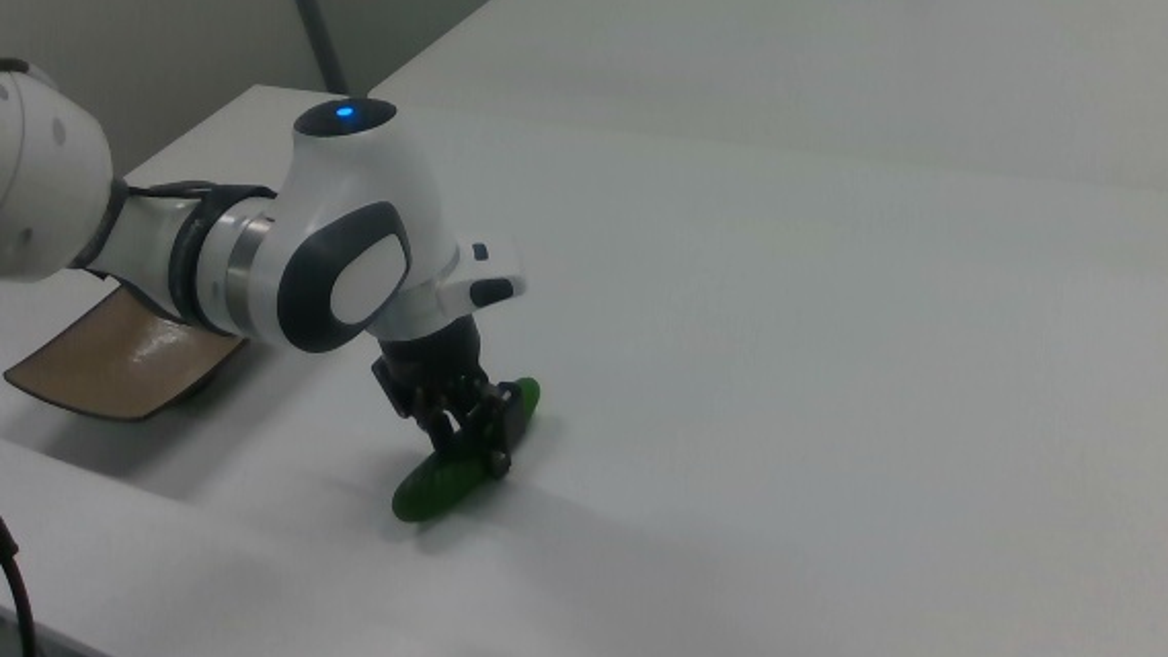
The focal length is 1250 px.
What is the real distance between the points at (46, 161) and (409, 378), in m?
0.401
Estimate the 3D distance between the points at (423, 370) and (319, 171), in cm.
20.1
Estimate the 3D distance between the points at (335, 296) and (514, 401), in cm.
22.1
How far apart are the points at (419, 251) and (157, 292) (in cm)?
17.7
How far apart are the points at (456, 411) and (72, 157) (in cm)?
43.7
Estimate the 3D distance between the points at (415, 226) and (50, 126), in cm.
30.2
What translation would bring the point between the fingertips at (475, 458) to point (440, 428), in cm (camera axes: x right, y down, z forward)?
-3.0, -2.6, 0.2
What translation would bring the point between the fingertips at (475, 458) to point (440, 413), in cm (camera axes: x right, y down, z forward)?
-3.0, -3.8, 0.1
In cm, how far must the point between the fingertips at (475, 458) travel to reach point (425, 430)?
4.9
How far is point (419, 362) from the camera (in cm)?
94.6
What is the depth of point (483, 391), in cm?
97.7
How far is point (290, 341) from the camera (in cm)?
80.7
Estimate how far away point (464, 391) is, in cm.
97.9
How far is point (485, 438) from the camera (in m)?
1.005
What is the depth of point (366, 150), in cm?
83.5
